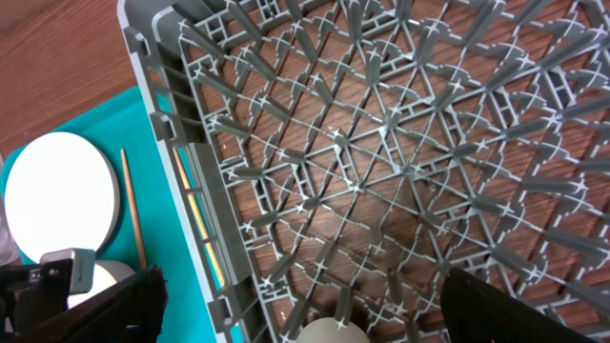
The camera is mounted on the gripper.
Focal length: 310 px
Checking alignment with the wooden chopstick @ (124, 153): does the arm go left or right? Tell me briefly.
Answer:
Going by the photo, left.
Is the wooden chopstick @ (124, 153) beyond where the jaws end up after a 200 millimeters advance along their pointing direction? Yes or no?
Answer:
yes
